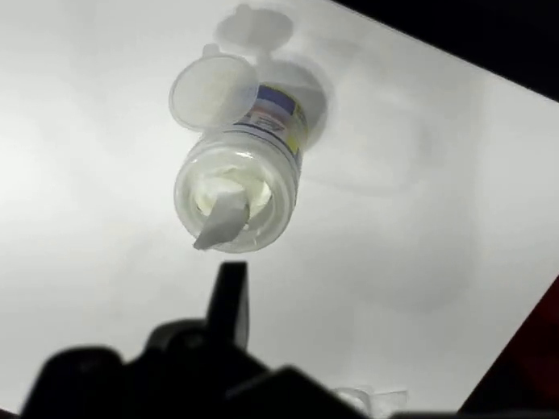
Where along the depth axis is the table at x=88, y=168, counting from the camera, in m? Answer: Close to 0.764 m.
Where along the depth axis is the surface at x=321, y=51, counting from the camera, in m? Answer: Close to 0.677 m.
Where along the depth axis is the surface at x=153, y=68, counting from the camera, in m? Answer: Close to 0.700 m.
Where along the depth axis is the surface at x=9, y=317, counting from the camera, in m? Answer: Close to 0.878 m.
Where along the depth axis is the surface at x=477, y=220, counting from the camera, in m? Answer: Close to 0.751 m.
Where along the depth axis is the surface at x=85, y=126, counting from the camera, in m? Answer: Close to 0.739 m.
